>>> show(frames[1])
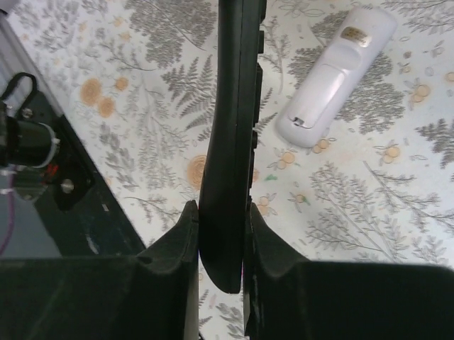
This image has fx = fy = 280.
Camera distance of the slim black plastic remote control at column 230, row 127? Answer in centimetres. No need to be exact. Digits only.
10
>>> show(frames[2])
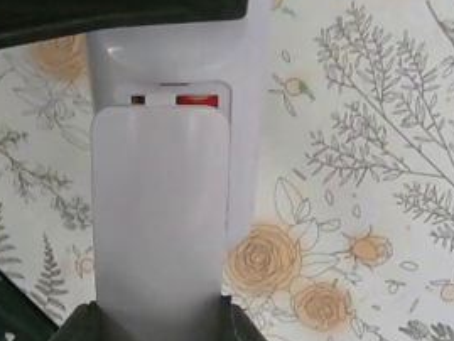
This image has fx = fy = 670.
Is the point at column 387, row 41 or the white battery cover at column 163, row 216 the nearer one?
white battery cover at column 163, row 216
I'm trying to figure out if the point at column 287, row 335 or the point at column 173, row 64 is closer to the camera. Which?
point at column 173, row 64
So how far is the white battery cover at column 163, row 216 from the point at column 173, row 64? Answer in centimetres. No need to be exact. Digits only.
4
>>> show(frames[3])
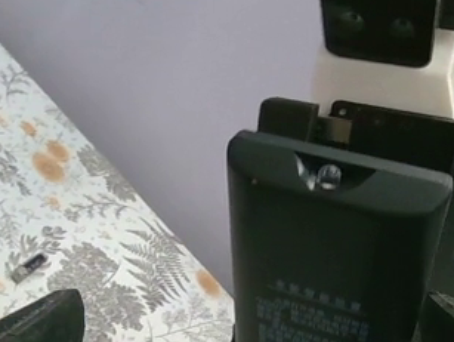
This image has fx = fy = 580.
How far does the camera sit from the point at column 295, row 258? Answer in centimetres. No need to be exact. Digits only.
13
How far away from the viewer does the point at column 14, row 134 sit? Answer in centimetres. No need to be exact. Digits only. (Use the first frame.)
34
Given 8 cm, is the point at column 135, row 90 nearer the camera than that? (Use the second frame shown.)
no
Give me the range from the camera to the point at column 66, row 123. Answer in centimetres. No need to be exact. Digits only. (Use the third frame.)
73
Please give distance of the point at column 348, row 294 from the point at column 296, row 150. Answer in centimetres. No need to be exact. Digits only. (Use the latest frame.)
3
